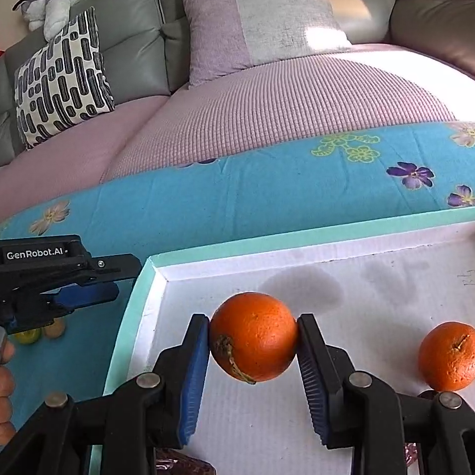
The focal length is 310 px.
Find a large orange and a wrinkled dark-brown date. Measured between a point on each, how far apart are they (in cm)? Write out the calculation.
Large orange: at (252, 329), depth ≈ 10.2 cm
Wrinkled dark-brown date: at (180, 472), depth ≈ 12.0 cm
Difference in the image plane ≈ 9.2 cm
Depth difference = 12.0 - 10.2 = 1.8 cm
Total distance = √(difference in the image plane² + depth difference²) = √(9.2² + 1.8²) = 9.4 cm
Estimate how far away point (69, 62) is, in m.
0.697
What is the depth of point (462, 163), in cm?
25.5
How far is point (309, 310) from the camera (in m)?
0.197
